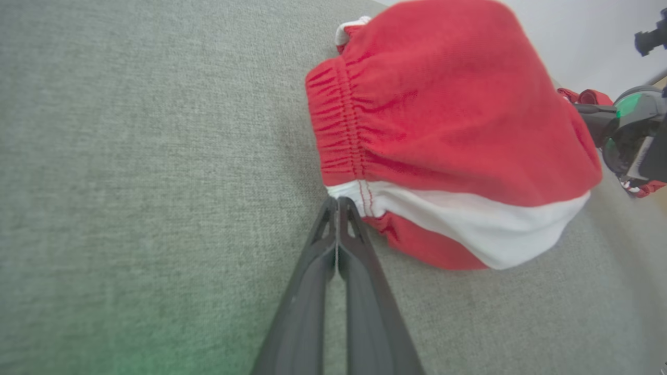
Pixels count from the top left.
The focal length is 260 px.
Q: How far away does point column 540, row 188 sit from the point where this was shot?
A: About 10.1 centimetres from the camera.
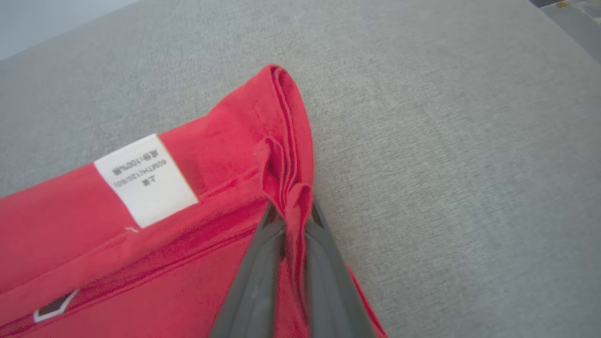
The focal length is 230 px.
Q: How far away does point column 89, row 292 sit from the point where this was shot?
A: About 12.3 centimetres from the camera.
